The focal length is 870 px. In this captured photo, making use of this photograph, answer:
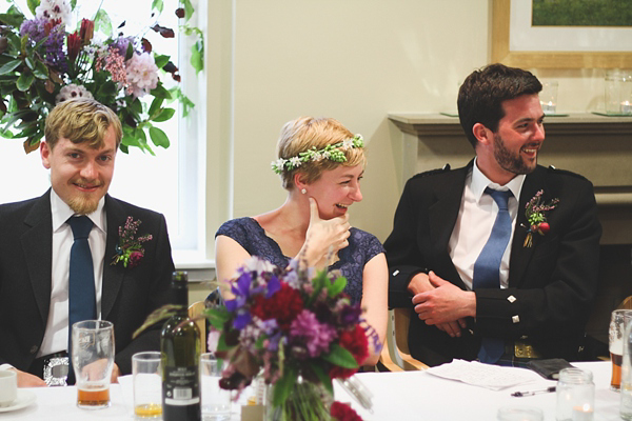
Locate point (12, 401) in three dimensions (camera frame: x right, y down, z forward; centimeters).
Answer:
(-71, 45, 203)

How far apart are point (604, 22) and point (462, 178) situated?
135 centimetres

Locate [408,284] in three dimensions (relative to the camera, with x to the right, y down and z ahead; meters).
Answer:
(0.35, 0.28, 3.31)

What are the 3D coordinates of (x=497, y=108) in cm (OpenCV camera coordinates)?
(71, -40, 338)

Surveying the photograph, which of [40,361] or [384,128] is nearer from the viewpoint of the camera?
[40,361]

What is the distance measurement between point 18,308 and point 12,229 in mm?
264

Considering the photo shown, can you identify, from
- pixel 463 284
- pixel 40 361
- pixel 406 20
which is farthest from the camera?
pixel 406 20

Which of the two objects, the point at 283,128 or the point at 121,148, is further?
the point at 121,148

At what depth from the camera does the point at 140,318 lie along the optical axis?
294 cm

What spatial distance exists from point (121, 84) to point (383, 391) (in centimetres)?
166

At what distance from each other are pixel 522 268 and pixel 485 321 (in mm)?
263

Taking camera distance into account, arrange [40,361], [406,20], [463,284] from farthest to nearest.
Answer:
[406,20]
[463,284]
[40,361]

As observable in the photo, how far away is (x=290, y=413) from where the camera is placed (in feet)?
5.20

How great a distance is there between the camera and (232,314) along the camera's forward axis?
5.23 feet

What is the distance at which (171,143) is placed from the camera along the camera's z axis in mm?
4223

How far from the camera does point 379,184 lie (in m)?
4.09

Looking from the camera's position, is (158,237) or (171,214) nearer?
(158,237)

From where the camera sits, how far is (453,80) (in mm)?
4117

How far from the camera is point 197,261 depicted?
4059 millimetres

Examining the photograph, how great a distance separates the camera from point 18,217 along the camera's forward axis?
9.42 ft

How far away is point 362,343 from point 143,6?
2.92 metres

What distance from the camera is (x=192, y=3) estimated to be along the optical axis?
13.3 ft

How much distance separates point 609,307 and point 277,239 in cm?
220
